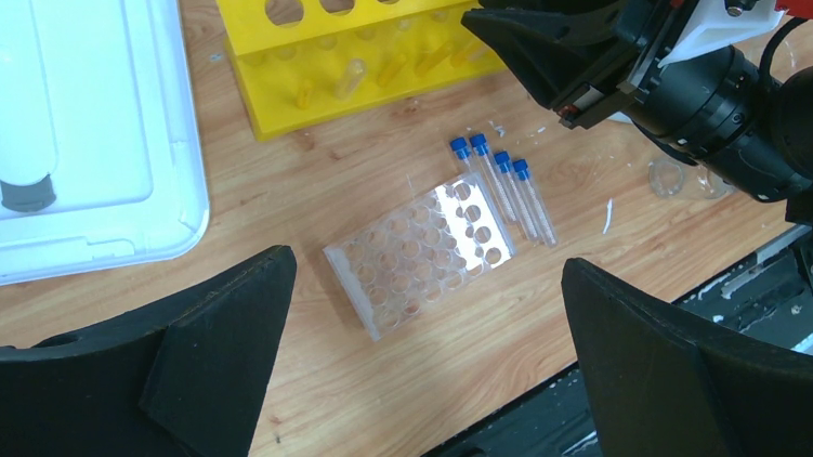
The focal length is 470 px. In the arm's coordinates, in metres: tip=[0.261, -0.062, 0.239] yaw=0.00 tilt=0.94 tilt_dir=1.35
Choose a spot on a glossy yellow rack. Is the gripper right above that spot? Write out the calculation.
Glossy yellow rack: pixel (424, 50)
Going straight down, the gripper lands at: (347, 235)
Offset right in the image ~ 0.052 m
Offset up in the image ~ 0.143 m
Image right, in the arm's axes = (cos(yaw), sin(yaw)) = (cos(0.00), sin(0.00)) = (1.000, 0.000)
Image up, in the arm's axes = (-sin(yaw), cos(yaw)) = (0.000, 1.000)
Move = offset right * image right + offset up * image up = 0.052 * (1.000, 0.000) + 0.143 * (0.000, 1.000) = (0.052, 0.143) m
Goal = tip + move = (0.261, -0.062) + (0.052, 0.143) = (0.313, 0.081) m
Distance to move = sqrt(0.052**2 + 0.143**2) = 0.152 m
Lined up (within 0.02 m)? 0.152 >= 0.02, so no
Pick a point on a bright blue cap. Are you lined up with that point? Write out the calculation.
Bright blue cap: pixel (520, 165)
Going straight down, the gripper lands at: (347, 235)
Offset right in the image ~ 0.145 m
Offset up in the image ~ 0.062 m
Image right, in the arm's axes = (cos(yaw), sin(yaw)) = (cos(0.00), sin(0.00)) = (1.000, 0.000)
Image up, in the arm's axes = (-sin(yaw), cos(yaw)) = (0.000, 1.000)
Move = offset right * image right + offset up * image up = 0.145 * (1.000, 0.000) + 0.062 * (0.000, 1.000) = (0.145, 0.062) m
Goal = tip + move = (0.261, -0.062) + (0.145, 0.062) = (0.406, 0.000) m
Distance to move = sqrt(0.145**2 + 0.062**2) = 0.158 m
Lined up (within 0.02 m)? 0.158 >= 0.02, so no
